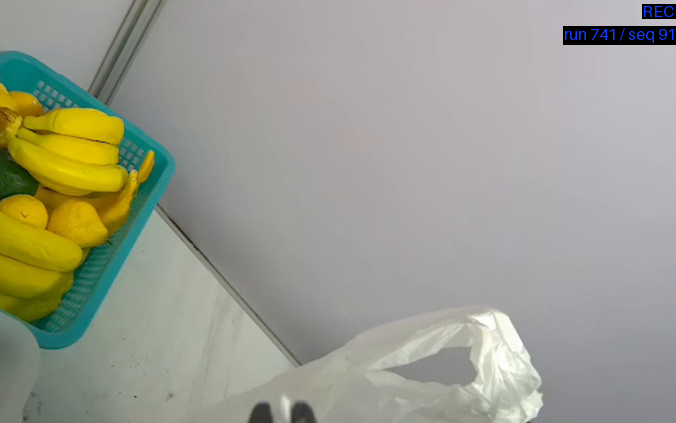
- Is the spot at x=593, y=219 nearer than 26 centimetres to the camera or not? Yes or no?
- no
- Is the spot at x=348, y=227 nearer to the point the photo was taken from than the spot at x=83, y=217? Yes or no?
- no
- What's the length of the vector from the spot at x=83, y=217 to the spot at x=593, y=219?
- about 60.5 centimetres
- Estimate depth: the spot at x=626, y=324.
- about 65.5 centimetres
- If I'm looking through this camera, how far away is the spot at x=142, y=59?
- about 75.2 centimetres
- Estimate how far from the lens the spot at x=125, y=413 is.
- about 51.4 centimetres
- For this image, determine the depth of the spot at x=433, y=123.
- about 64.8 centimetres
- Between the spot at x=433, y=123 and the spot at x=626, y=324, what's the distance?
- about 33.0 centimetres
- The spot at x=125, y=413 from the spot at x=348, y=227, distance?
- about 36.9 centimetres
